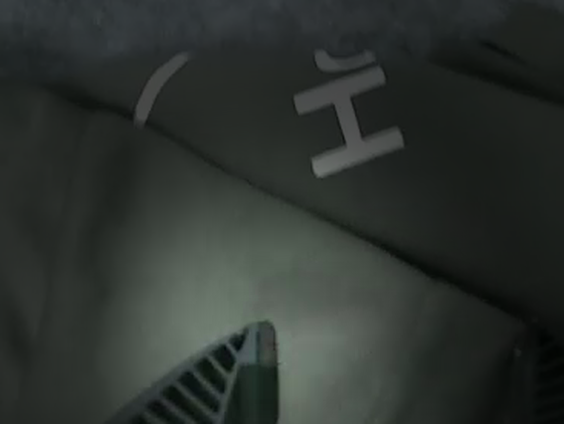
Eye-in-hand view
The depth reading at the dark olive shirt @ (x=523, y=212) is 6 inches.
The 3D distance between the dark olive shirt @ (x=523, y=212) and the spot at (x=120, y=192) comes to 4 inches.
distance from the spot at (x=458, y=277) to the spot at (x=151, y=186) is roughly 3 inches
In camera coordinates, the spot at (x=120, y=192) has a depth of 7 inches.
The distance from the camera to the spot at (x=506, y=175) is 6 inches.
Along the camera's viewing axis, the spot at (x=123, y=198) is 7 inches out.
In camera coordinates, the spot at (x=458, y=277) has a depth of 6 inches.
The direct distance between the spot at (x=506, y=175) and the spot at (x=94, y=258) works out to 4 inches.
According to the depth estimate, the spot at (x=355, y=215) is 6 inches from the camera.
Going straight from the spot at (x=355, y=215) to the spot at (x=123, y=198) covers 2 inches.
